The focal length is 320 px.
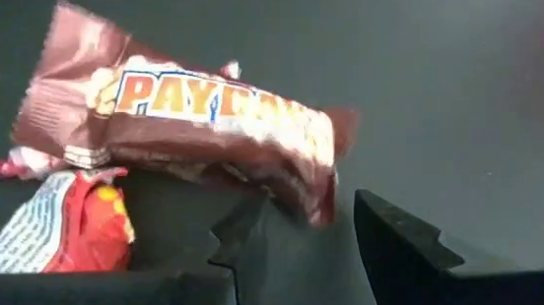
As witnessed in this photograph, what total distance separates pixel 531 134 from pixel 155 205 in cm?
16.6

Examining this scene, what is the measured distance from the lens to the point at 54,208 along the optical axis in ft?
0.272

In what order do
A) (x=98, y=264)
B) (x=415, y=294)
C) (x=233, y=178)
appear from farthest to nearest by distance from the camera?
(x=233, y=178)
(x=98, y=264)
(x=415, y=294)

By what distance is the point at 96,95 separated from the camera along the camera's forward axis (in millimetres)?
91

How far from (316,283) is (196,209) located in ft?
0.155

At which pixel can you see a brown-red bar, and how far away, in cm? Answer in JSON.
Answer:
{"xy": [191, 118], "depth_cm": 9.0}

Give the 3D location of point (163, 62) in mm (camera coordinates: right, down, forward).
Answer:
(-32, -27, 95)

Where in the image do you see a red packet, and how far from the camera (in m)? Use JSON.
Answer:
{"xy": [73, 227], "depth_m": 0.083}

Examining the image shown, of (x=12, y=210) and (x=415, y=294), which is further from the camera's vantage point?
(x=12, y=210)

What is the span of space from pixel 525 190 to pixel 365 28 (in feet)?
0.332

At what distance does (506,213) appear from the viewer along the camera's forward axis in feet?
0.414

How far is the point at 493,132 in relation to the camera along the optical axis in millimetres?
141

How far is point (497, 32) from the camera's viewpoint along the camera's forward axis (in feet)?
0.543

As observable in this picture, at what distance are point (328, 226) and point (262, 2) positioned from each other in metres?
0.105

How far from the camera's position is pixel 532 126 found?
14.6 centimetres

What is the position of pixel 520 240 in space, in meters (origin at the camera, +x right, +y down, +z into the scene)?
(0.099, 0.035, 0.123)

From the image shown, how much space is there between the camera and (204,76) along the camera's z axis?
95 mm

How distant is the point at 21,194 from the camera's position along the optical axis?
103 mm

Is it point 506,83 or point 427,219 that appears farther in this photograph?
point 506,83
